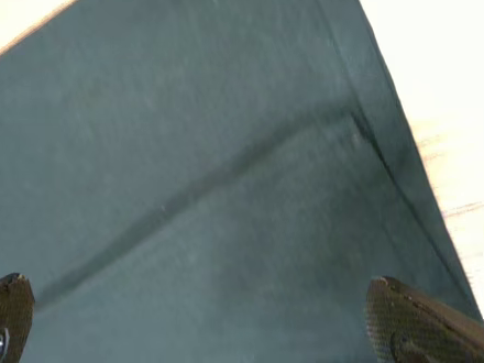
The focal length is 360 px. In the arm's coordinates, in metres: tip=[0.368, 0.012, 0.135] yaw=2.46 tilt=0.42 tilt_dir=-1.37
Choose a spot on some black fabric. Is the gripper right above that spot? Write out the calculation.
Black fabric: at (165, 164)
Spot straight below the gripper: (273, 184)
Error right in the image ≈ -0.076 m
Error up in the image ≈ 0.008 m
Image right, in the arm's axes = (cos(yaw), sin(yaw)) = (cos(2.46), sin(2.46)) = (-0.777, 0.630)
Image up, in the arm's axes = (-sin(yaw), cos(yaw)) = (-0.630, -0.777)
Move = error right · image right + error up · image up = -0.076 · (-0.777, 0.630) + 0.008 · (-0.630, -0.777) = (0.054, -0.054) m
Goal = tip + move = (0.368, 0.012) + (0.054, -0.054) = (0.422, -0.042) m
Length of the move = √(0.054² + (-0.054)²) = 0.076 m
Lined up (within 0.02 m)? 0.076 ≥ 0.02, so no
